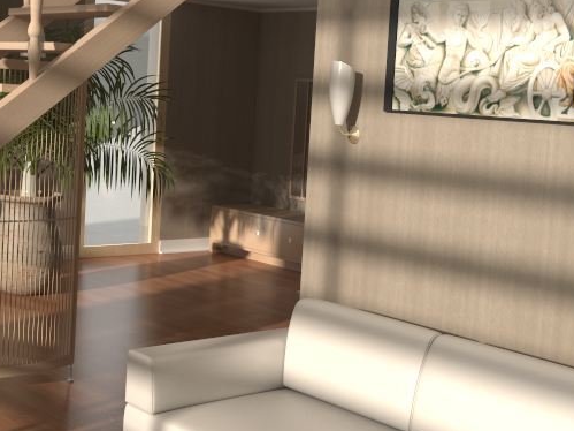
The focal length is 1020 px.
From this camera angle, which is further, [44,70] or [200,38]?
[200,38]

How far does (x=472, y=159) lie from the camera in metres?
3.98

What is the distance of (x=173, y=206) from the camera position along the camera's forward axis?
32.1ft

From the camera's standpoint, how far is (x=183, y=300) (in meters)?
7.63

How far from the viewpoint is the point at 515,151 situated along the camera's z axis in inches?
150

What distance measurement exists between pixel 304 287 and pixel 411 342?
45.7 inches

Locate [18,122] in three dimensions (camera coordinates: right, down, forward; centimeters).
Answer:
(-98, -34, 376)

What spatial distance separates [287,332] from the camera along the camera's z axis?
4.23 m

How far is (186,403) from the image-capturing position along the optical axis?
3819 mm

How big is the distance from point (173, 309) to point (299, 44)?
349cm

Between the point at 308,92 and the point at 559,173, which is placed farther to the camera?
the point at 308,92

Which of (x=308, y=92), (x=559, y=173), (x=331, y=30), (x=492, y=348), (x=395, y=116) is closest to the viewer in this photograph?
(x=492, y=348)

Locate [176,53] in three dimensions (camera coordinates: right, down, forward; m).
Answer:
(-1.04, -1.52, 9.57)

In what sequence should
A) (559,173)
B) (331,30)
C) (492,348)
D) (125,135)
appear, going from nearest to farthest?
(492,348) < (559,173) < (331,30) < (125,135)

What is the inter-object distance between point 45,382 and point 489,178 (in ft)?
8.84

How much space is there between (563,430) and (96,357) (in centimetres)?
338

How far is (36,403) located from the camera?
501 cm

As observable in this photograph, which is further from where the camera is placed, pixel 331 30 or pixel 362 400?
pixel 331 30

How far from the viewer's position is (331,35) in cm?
456

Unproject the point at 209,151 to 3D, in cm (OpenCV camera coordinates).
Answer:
(-75, -63, 998)

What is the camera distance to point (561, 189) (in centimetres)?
367

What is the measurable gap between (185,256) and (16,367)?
456 cm

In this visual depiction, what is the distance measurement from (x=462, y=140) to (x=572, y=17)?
2.20 feet
